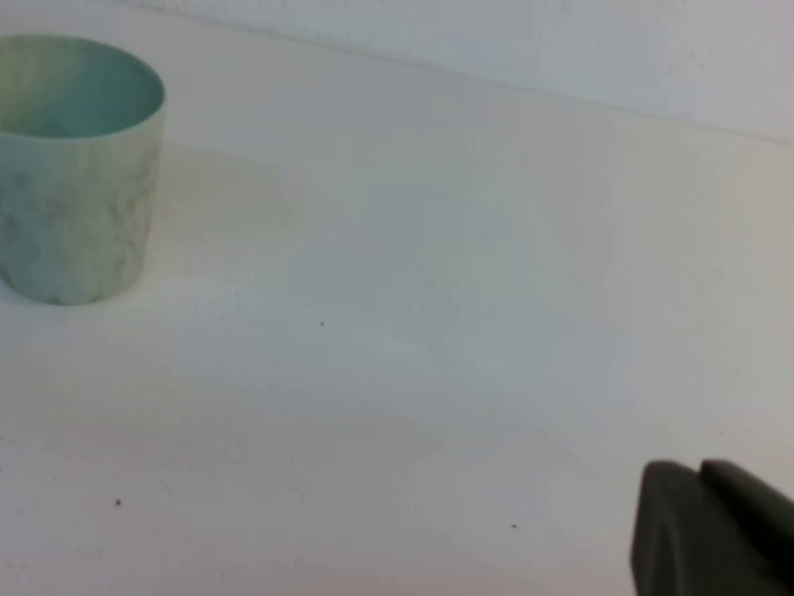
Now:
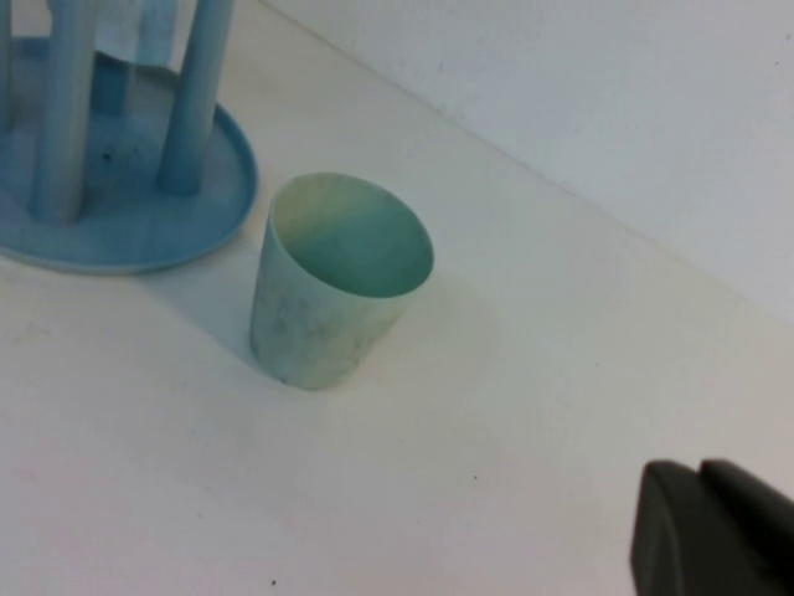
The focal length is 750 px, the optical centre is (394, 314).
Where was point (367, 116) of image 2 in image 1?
[77, 32]
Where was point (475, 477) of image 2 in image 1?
[318, 326]
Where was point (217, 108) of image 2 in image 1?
out of view
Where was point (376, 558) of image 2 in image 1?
[231, 436]
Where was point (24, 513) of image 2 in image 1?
out of view
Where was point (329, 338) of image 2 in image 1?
[74, 215]
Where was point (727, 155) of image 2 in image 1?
out of view
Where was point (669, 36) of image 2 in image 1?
out of view
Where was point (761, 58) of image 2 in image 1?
out of view
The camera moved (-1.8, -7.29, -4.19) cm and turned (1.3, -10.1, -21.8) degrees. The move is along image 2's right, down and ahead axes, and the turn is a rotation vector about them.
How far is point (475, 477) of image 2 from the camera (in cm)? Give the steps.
Same point in image 1: (318, 326)
Lens distortion: small
Corrected for the turn = (318, 326) rotated by (-1.3, 10.1, 21.8) degrees = (445, 338)
Shift in y = 338 - 477 = -139 px
Pixels from centre = 338 - 314 = 24 px
Depth = (focal length * move down - pixels from centre * move ahead) / shift = (750 * (-7.29) - 24 * (-4.19)) / (-139) = (-5467.5 - (-100.56)) / (-139) = -5366.94 / (-139) = 38.6 cm
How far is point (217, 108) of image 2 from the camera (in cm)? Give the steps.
Same point in image 1: out of view, so can't triangulate
Depth by eye ~ 48.1 cm
